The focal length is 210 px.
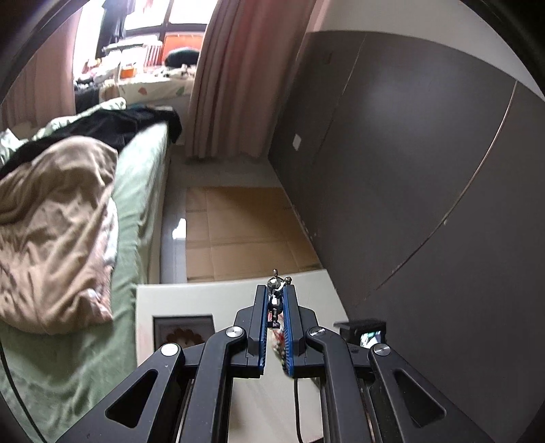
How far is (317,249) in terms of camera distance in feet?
3.749

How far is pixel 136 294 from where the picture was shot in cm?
37.4

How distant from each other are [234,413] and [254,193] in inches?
50.51

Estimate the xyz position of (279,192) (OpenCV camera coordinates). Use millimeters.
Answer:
(41, -314, 1471)

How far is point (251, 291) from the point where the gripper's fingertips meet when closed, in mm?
308

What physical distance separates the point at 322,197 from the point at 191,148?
1024 millimetres

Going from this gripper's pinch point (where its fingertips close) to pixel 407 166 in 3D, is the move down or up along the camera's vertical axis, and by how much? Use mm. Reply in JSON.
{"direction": "up", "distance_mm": 276}

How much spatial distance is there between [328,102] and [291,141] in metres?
0.455

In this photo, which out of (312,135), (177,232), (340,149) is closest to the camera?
(340,149)

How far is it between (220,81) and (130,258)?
1.252 meters

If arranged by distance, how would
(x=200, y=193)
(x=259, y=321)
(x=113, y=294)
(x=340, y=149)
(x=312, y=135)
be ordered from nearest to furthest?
(x=259, y=321) → (x=113, y=294) → (x=340, y=149) → (x=312, y=135) → (x=200, y=193)

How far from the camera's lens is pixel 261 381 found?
30.5 centimetres

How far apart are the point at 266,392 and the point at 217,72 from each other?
1.540m

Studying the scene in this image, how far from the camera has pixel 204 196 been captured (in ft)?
4.109

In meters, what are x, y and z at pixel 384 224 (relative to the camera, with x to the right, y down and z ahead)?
(0.414, -0.047, 0.713)

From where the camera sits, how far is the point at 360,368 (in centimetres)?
6.1

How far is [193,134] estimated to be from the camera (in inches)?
51.32

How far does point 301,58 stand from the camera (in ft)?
3.467

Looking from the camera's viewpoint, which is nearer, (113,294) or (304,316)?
(304,316)

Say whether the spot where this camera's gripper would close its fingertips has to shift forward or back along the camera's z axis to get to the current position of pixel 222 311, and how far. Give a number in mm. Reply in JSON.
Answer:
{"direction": "forward", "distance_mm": 250}

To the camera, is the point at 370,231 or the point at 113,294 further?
the point at 370,231

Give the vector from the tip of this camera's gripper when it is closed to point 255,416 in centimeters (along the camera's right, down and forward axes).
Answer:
(-3.1, 26.8, 12.4)

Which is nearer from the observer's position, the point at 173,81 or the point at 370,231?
the point at 370,231

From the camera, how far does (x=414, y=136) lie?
53.7cm

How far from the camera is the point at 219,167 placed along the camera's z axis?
4.913ft

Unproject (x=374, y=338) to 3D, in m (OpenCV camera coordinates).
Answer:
(0.141, 0.144, 0.247)

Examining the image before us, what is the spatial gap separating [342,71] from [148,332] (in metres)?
1.261
